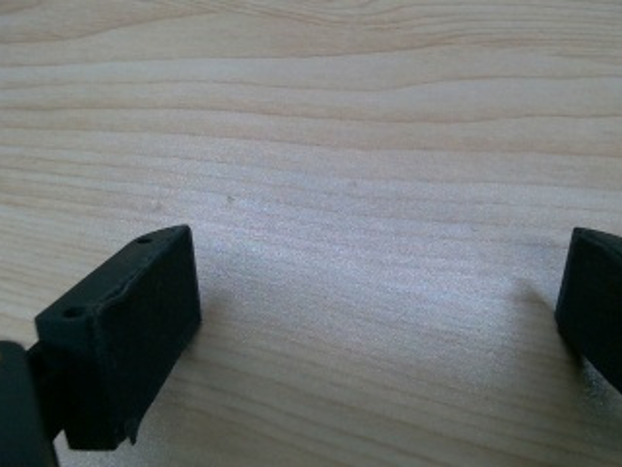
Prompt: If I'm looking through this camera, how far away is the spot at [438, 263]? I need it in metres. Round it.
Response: around 0.10 meters

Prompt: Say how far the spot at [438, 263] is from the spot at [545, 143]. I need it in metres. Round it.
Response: around 0.05 meters

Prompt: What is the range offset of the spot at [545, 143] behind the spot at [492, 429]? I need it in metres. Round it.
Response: around 0.03 meters

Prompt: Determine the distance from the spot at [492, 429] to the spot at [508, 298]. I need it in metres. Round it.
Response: around 0.03 meters

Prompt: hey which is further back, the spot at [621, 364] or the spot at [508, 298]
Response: the spot at [508, 298]

